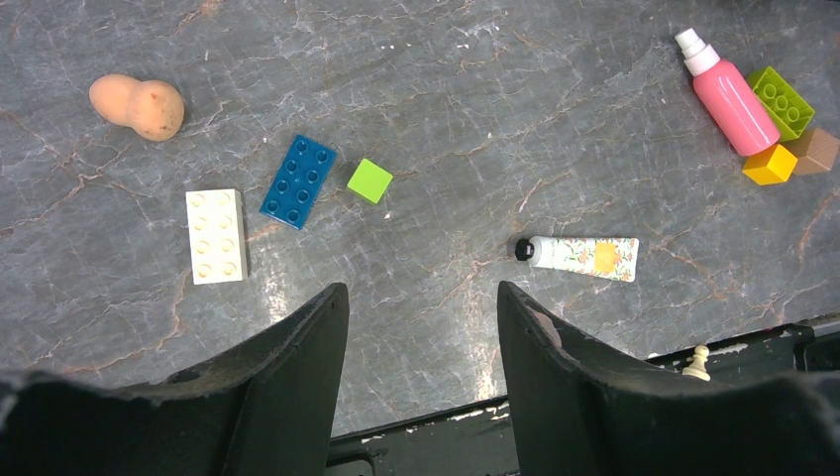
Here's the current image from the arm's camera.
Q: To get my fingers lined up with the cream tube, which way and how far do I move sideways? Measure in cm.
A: right by 14.4 cm
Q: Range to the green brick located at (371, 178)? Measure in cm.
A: around 30.5 cm
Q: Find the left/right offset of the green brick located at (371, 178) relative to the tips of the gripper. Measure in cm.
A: left by 3.6 cm
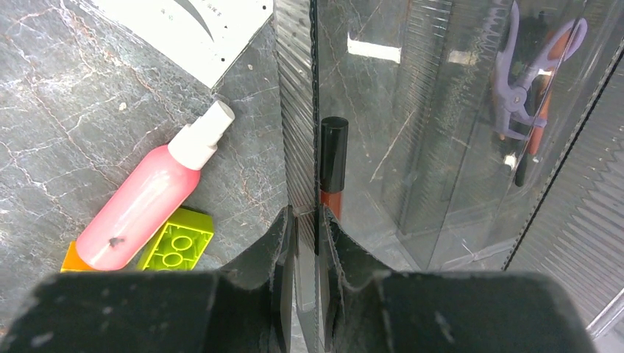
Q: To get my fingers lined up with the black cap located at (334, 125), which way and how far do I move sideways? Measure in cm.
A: right by 1.2 cm
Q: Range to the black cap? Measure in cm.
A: around 14.3 cm
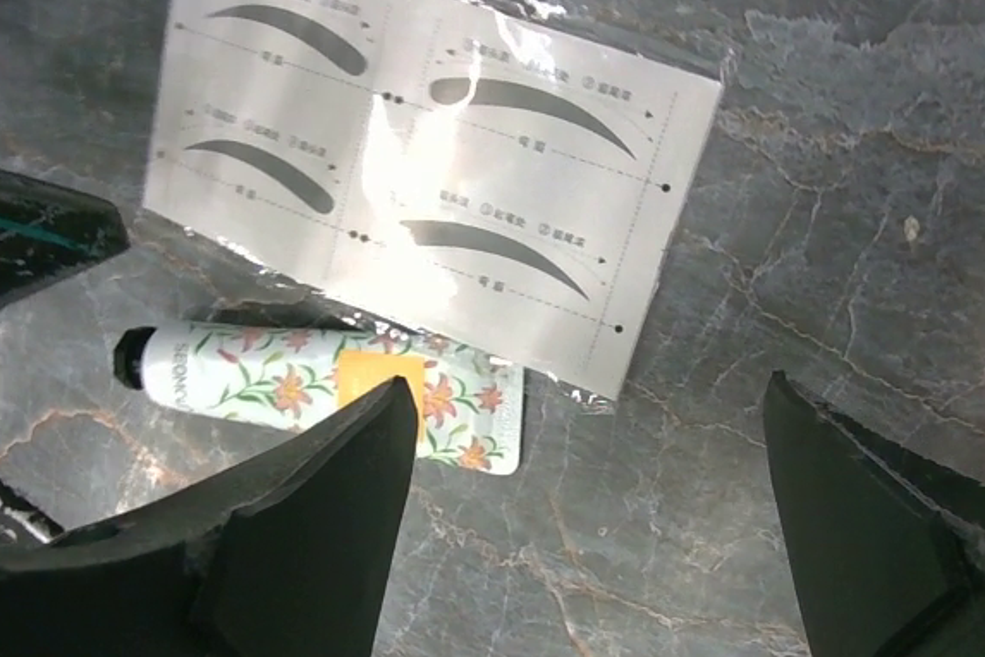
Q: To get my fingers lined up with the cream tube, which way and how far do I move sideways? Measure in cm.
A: left by 8.5 cm
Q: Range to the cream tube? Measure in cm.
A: around 19.6 cm
